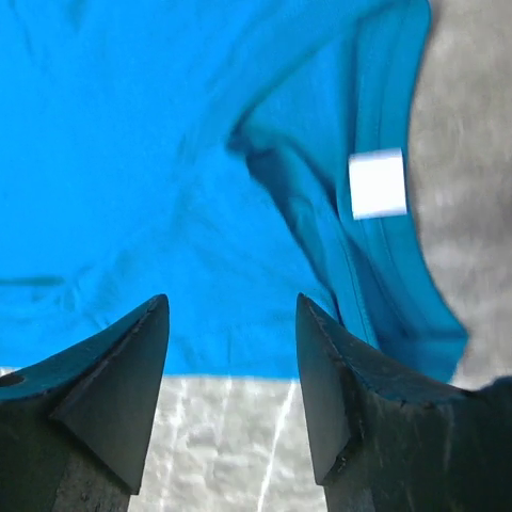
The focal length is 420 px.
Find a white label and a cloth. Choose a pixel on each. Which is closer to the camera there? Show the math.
White label: at (376, 173), depth: about 18.7 cm
Cloth: at (102, 155), depth: about 26.3 cm
Compare the depths: 18.7 < 26.3
Answer: white label
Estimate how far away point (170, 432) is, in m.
0.32
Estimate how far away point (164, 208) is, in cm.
25.1
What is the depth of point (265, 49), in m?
0.20
